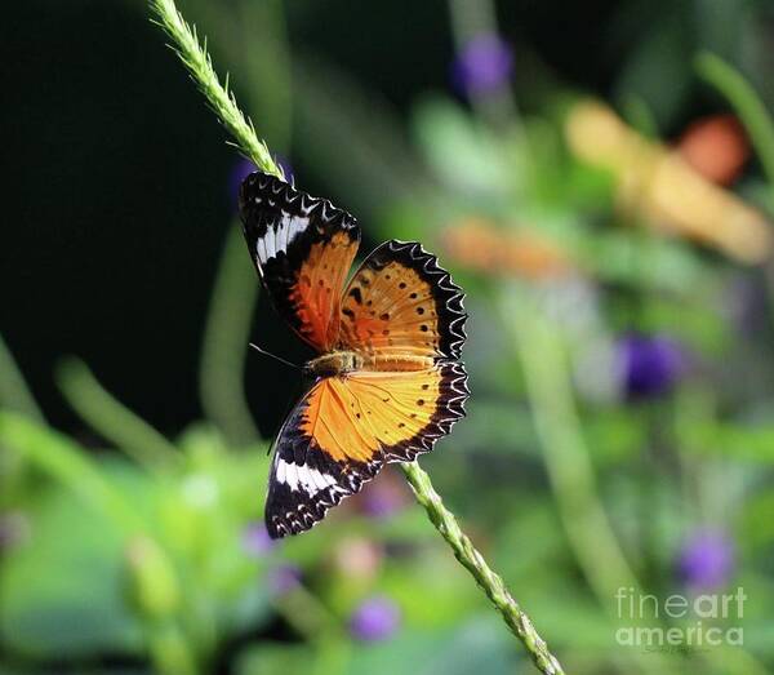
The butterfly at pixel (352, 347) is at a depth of 383 mm.
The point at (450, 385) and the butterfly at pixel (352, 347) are 28 mm apart.
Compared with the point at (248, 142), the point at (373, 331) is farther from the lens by 64 mm.
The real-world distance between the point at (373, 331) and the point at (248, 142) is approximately 74 mm.
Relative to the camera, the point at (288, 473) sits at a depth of 359 mm.
